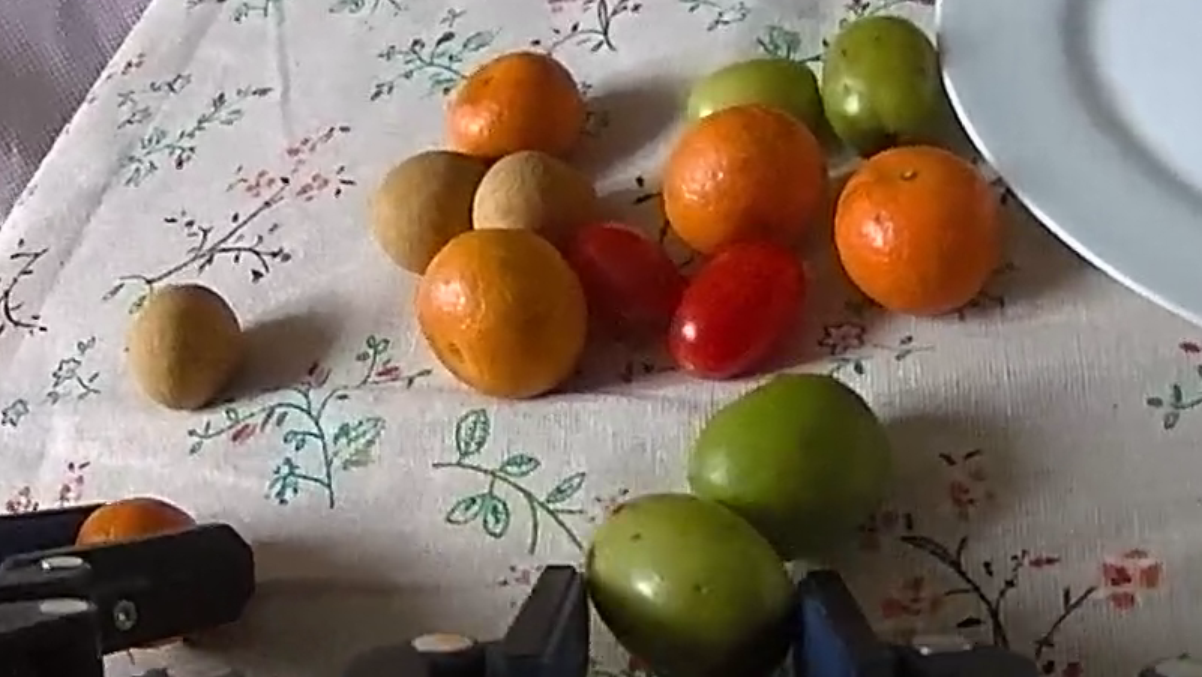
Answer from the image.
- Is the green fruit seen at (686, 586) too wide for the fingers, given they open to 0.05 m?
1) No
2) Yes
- 1
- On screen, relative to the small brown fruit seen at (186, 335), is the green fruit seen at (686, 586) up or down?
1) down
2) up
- 1
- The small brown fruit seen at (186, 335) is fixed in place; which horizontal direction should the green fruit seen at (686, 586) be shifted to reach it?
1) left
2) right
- 1
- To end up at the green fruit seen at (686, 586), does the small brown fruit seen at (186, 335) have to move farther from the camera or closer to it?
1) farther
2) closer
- 2
